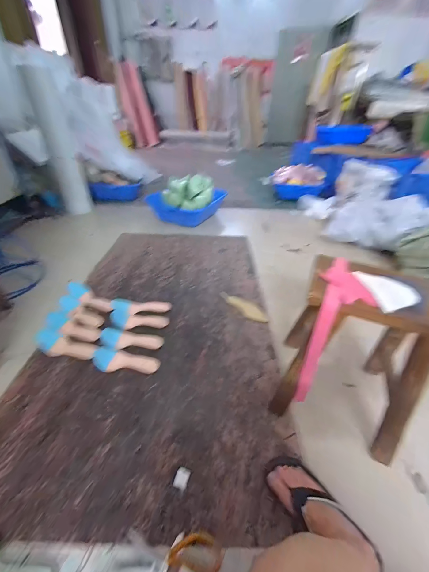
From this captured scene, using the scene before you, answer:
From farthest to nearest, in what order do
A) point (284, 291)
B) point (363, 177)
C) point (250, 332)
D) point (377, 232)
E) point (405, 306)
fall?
1. point (363, 177)
2. point (377, 232)
3. point (284, 291)
4. point (250, 332)
5. point (405, 306)

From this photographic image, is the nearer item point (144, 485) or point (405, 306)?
point (405, 306)

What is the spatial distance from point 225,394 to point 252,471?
214mm

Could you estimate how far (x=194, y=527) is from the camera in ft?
1.698

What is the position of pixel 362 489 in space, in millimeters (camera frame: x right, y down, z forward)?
(382, 522, 599)

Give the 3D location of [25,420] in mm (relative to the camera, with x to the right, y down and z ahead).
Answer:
(-553, 394, 681)

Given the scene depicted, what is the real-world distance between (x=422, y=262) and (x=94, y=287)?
62.25 inches

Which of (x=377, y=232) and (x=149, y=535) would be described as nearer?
(x=149, y=535)

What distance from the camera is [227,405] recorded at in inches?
29.04

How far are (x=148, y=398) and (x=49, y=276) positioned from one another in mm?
913

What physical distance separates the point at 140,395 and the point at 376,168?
2303 millimetres

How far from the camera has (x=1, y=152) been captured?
1.707 metres

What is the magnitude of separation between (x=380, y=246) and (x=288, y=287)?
822 millimetres

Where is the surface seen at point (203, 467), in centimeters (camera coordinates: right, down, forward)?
(-2.7, 47.1, 60.5)

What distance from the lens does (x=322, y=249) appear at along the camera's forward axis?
1.811m

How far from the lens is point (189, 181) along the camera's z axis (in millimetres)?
1654

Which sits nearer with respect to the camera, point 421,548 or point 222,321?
point 421,548

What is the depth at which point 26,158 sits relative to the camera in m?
1.716

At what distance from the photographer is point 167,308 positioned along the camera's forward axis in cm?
106.3

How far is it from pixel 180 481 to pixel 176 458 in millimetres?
52

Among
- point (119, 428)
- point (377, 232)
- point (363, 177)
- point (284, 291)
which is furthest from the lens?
point (363, 177)

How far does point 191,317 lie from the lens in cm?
103.2

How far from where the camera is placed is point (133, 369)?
819 millimetres
